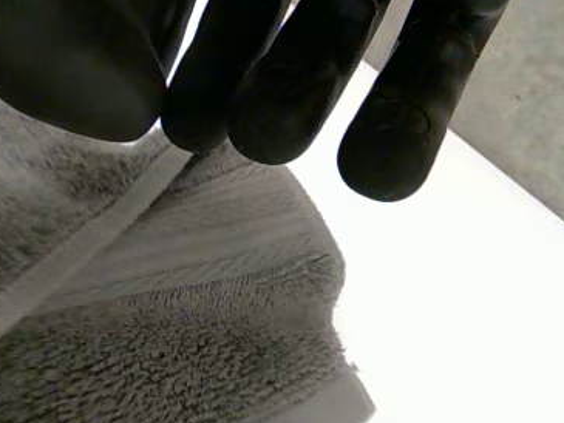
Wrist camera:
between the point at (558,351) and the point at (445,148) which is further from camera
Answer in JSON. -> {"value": "point at (445,148)"}
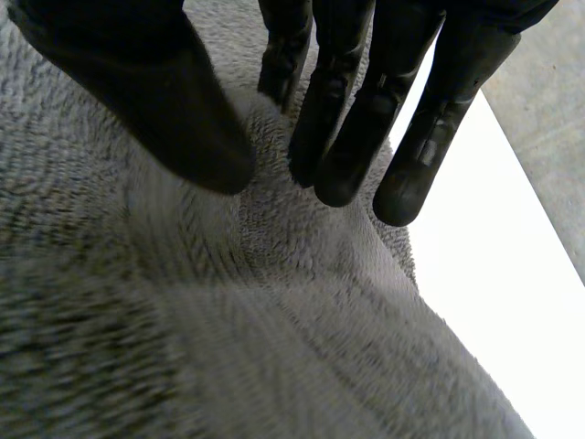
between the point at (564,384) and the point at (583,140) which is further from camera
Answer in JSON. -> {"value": "point at (583,140)"}
